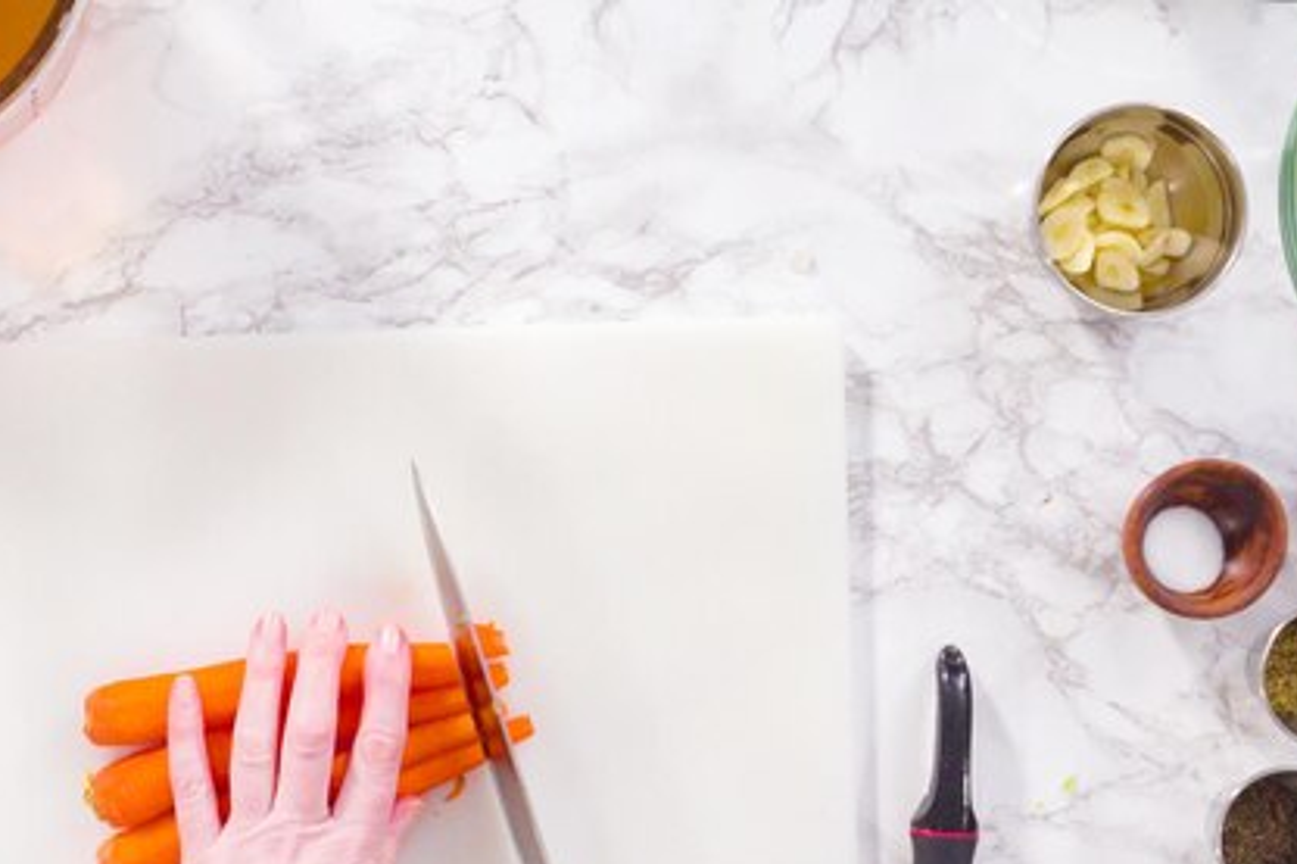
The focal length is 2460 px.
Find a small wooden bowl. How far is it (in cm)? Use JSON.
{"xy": [1236, 528], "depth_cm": 97.2}
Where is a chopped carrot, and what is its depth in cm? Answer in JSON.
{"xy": [222, 690], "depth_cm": 95.0}
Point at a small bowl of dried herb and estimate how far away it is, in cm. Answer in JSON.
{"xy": [1292, 840], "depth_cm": 98.0}
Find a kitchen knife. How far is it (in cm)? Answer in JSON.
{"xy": [506, 765], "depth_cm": 93.6}
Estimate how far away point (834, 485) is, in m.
0.966
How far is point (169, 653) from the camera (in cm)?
97.2
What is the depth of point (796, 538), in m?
0.967
